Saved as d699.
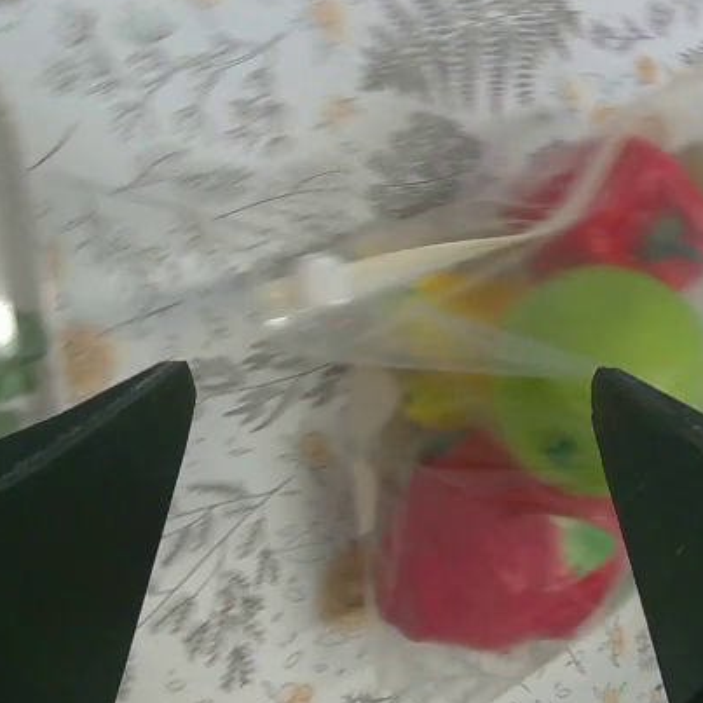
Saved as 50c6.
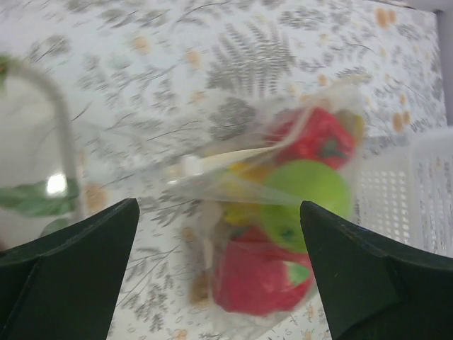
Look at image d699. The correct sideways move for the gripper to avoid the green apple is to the left.
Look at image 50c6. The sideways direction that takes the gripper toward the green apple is right.
